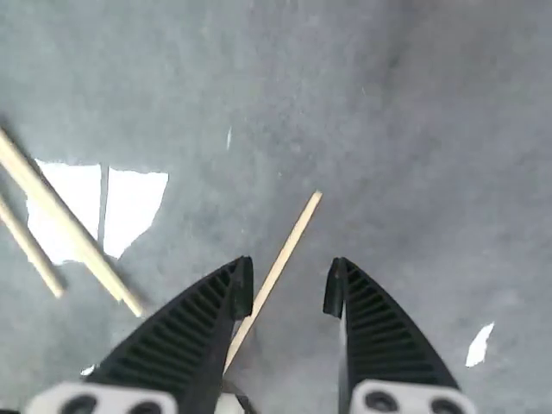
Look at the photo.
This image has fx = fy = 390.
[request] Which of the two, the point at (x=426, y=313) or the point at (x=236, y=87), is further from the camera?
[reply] The point at (x=426, y=313)
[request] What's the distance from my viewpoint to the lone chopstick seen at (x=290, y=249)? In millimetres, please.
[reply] 240 mm
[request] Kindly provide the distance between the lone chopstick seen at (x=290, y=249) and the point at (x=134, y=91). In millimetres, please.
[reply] 126 mm
